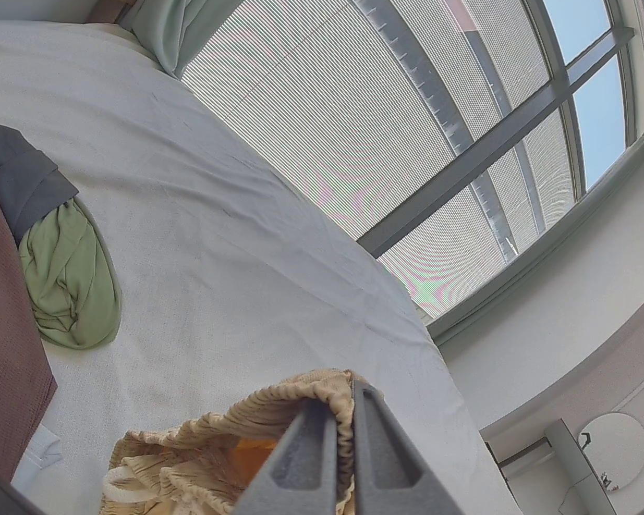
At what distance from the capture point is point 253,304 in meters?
0.439

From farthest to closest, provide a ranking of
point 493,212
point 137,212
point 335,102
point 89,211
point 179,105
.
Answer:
1. point 493,212
2. point 335,102
3. point 179,105
4. point 137,212
5. point 89,211

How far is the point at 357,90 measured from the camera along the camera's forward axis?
1075 mm

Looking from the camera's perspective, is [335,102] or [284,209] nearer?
[284,209]

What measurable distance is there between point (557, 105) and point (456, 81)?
0.714 metres

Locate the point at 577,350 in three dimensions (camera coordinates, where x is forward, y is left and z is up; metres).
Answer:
(1.309, -1.698, -0.650)

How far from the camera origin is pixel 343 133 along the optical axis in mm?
1197

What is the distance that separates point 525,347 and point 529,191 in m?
1.108

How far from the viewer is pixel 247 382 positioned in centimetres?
32.5

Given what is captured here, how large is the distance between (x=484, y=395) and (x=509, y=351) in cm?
36.7

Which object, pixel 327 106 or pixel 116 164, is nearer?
pixel 116 164

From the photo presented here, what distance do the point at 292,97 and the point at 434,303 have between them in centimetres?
169.2

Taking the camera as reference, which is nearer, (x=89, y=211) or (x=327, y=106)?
(x=89, y=211)

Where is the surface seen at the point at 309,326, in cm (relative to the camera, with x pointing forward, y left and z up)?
(52.6, 2.5, -13.5)

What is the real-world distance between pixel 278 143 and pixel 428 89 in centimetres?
78.2

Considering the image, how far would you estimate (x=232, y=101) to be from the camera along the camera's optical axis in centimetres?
99.4

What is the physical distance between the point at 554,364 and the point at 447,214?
1292 mm

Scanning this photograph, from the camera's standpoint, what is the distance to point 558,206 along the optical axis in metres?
1.641

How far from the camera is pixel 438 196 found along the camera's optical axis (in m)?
1.380

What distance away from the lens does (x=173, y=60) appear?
755mm

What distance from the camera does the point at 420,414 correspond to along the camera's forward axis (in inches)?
24.77

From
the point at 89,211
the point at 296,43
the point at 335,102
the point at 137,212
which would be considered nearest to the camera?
the point at 89,211

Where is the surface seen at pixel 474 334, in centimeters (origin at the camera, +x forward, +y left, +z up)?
(186.8, -116.8, -61.1)
